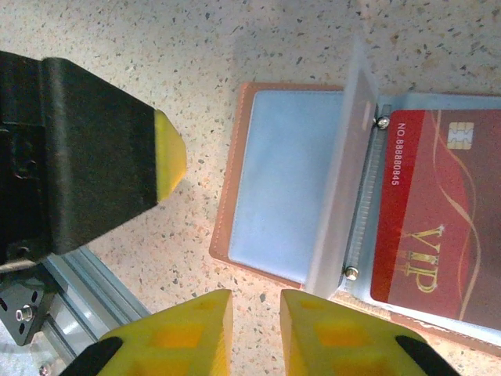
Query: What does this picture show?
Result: A yellow gripper is above an open card holder with clear plastic pages and a red VIP card, on a speckled surface.
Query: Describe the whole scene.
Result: An open card holder with a brown border lies on a pale speckled surface, with one clear page standing partly upright and a red VIP card on the right side. Two yellow gripper fingers reach in from the bottom edge. On the left there is a black device with a yellow tip, and a metal rail below it.
Query: Give me the range from the camera to the red credit card at pixel column 430, row 228. Tell me briefly.
Result: The depth is 5.0 inches.
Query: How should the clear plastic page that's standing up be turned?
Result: Gently, by its free edge.
Query: can u tell if the red credit card at pixel column 430, row 228 is left or right of gripper
Tell me briefly.
Result: I'd say right.
